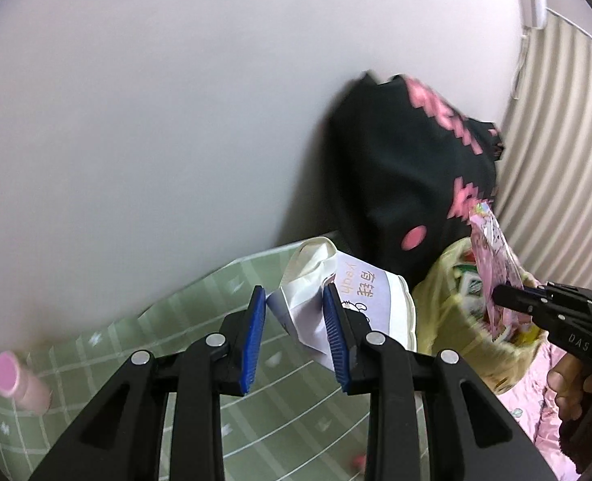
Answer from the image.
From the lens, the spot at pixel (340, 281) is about 14.7 centimeters away.
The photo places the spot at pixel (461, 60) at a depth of 34.0 centimeters.
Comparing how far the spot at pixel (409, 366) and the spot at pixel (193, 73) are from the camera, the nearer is the spot at pixel (409, 366).
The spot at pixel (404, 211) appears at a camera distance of 27.7 centimeters.
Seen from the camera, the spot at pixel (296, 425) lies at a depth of 21.7 centimeters.
